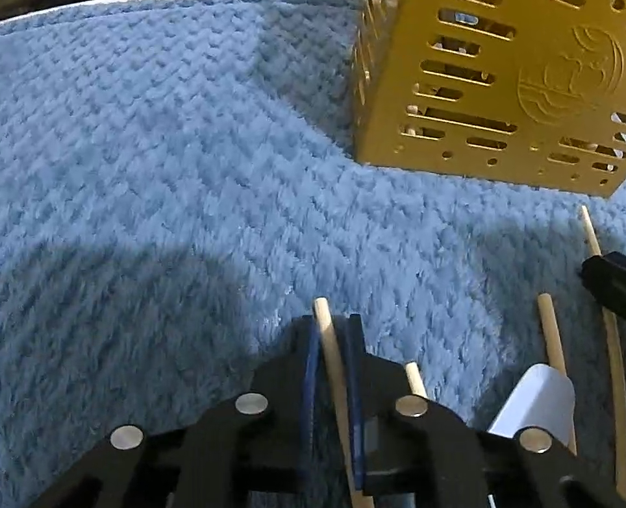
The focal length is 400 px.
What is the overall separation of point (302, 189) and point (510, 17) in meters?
0.10

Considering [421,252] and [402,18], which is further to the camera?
[421,252]

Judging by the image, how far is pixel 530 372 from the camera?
0.11 metres

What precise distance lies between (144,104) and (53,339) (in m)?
0.12

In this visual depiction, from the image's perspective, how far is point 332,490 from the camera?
10.1cm

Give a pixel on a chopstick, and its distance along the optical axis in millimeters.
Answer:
(330, 355), 120 millimeters

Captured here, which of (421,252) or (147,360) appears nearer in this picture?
(147,360)

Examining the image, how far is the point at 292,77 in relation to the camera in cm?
19.2

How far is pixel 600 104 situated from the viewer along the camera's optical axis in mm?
127

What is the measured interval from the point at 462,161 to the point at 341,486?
5.35 inches

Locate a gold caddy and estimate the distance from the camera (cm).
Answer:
[525,75], 12.1 cm

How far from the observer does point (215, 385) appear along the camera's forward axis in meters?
0.11

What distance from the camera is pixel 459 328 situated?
5.18 inches

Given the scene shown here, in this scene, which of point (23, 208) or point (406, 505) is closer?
point (406, 505)

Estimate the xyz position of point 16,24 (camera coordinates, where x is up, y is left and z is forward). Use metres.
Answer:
(0.172, 0.235, 0.209)

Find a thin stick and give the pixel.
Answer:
(414,377)

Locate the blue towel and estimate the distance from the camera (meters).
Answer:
[84,179], 0.147 meters

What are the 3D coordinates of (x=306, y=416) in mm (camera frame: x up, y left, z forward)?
(-35, 2, 81)

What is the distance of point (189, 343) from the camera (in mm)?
120

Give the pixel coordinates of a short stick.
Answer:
[552,335]

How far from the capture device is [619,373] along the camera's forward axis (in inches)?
4.84

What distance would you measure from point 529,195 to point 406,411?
0.14 m

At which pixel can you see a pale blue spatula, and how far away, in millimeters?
(536, 400), 108 millimeters
